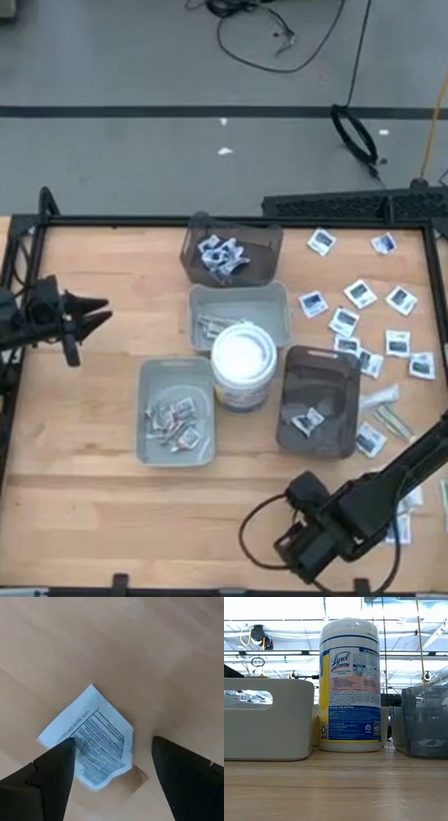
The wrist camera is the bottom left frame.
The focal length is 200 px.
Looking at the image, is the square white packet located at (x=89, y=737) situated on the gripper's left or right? left
